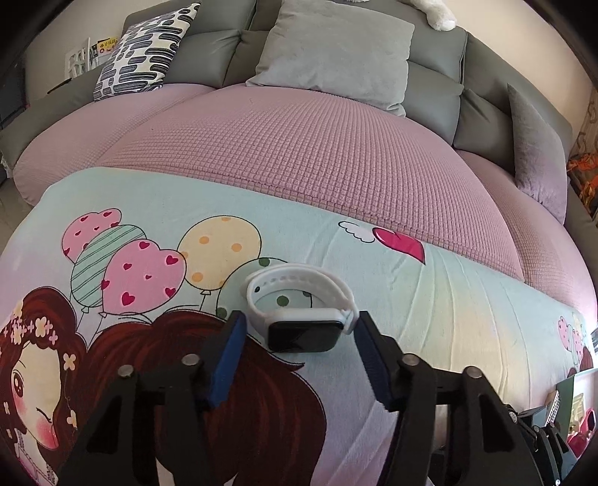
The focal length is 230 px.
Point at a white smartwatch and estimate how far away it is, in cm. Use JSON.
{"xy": [312, 329], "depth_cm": 10.3}
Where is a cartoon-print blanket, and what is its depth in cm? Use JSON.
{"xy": [125, 267], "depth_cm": 12.4}
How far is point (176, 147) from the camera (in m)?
0.243
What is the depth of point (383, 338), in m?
0.089
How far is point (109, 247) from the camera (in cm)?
12.9
